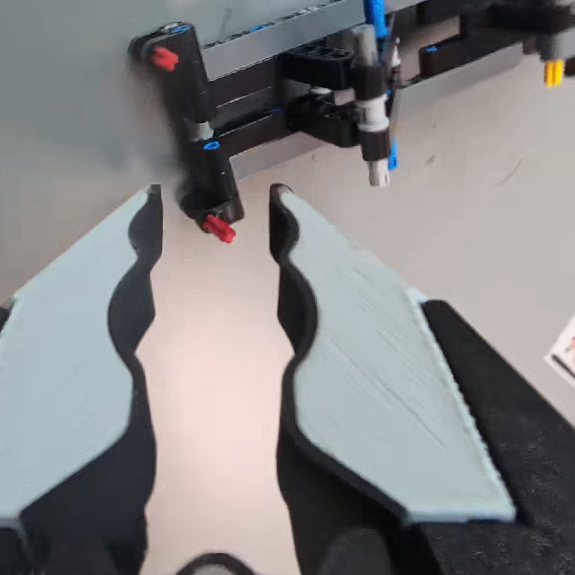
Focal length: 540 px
- Going by depth from the camera, is the spot at column 21, row 441 the nearer one relative to the spot at column 148, row 79?
- Yes
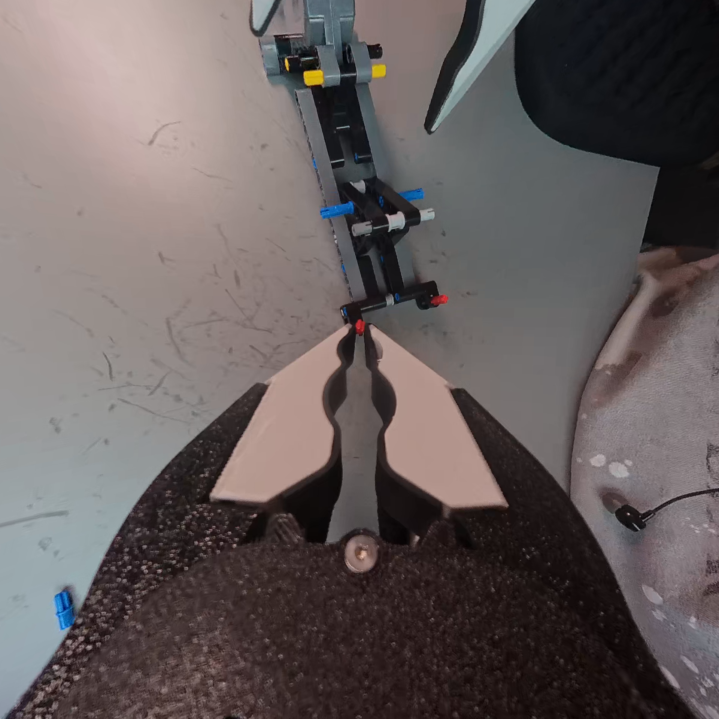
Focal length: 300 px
- Going by depth from the camera, is the spot at column 306, row 294 the nearer one relative to the spot at column 482, row 521?
- No
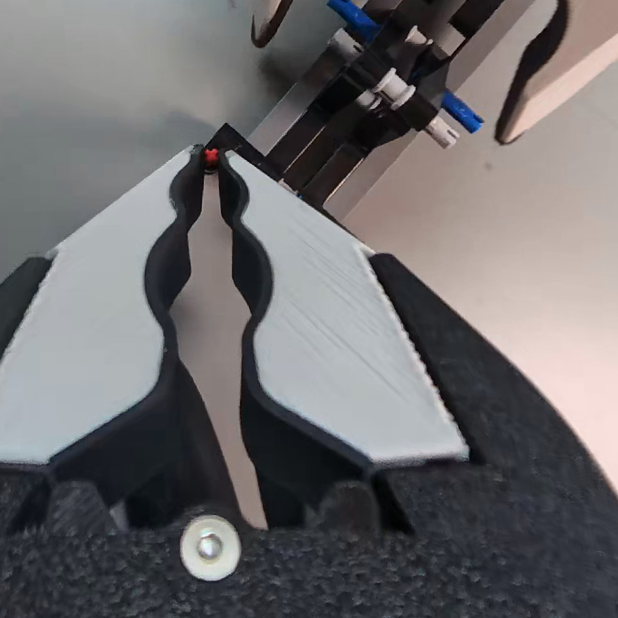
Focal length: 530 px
- Going by depth from the camera, is the spot at column 359, row 190 the nearer one relative to the spot at column 602, row 152?
- Yes
